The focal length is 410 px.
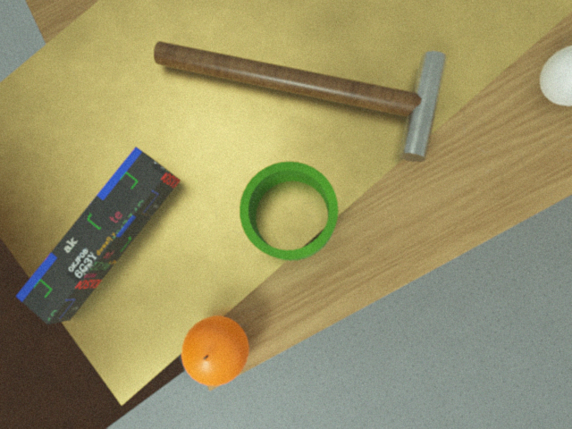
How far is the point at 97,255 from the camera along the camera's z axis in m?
0.401

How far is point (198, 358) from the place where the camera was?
0.361 metres

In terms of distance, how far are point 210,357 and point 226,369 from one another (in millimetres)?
19

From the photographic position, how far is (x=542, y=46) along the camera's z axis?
1.428ft

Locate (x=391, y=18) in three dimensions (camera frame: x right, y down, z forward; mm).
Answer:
(116, -217, 452)

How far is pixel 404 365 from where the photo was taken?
1096 mm

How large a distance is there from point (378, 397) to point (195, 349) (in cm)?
87.9

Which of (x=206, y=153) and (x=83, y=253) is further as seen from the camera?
(x=206, y=153)

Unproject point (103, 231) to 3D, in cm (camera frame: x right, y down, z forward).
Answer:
(-18.1, 1.6, 40.4)

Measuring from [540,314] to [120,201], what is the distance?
1118 mm

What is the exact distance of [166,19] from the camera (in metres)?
0.474

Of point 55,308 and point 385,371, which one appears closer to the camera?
point 55,308

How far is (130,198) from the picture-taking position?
40.6 centimetres

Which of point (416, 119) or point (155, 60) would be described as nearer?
point (416, 119)

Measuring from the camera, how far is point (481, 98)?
43.3cm

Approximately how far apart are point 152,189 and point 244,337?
0.557 feet

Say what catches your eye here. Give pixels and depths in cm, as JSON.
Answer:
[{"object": "hammer", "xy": [328, 87], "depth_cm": 42.1}, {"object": "box", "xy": [97, 238], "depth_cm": 40.3}]

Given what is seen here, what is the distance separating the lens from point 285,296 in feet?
1.378
